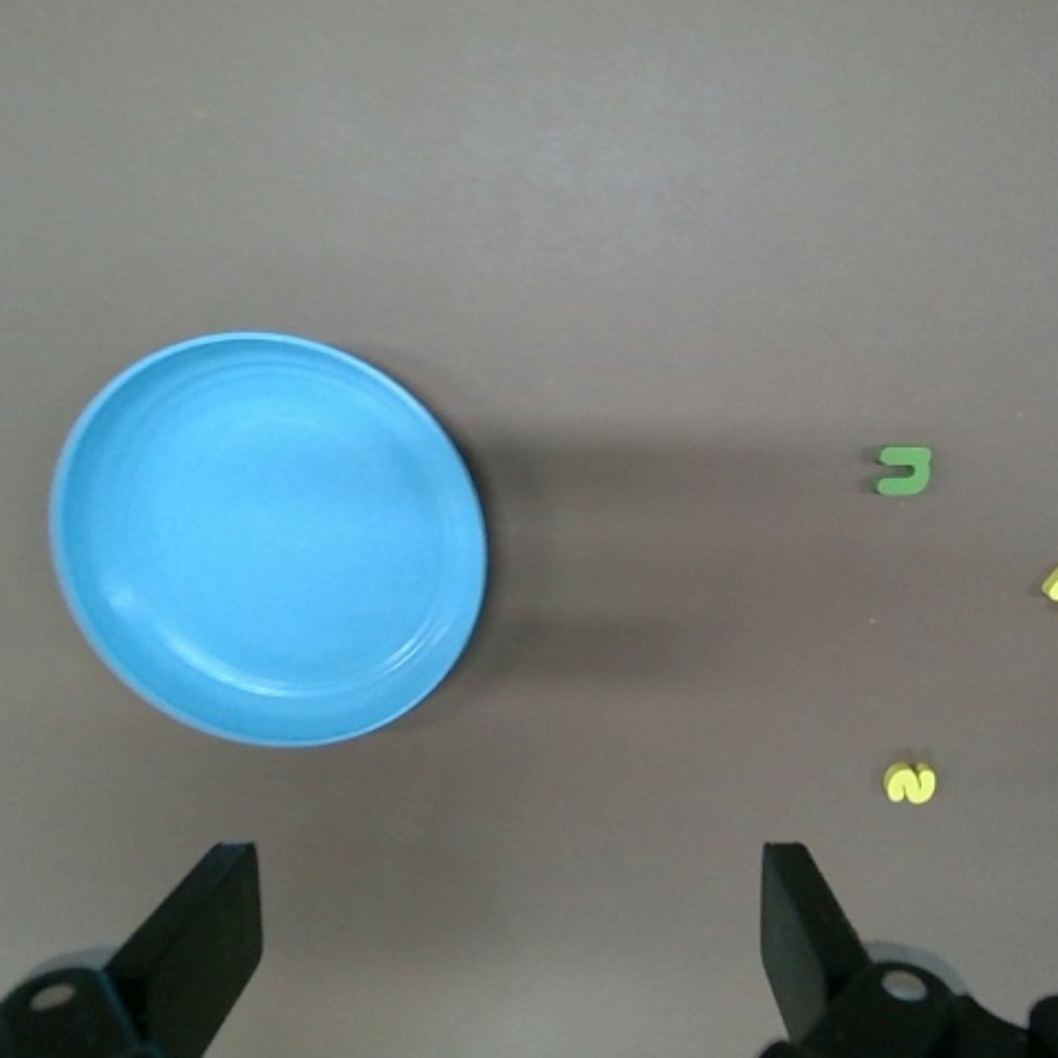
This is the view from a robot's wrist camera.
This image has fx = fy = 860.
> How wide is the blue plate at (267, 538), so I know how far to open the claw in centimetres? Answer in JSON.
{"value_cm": 19.7}
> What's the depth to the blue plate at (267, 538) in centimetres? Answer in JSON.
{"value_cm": 40.7}
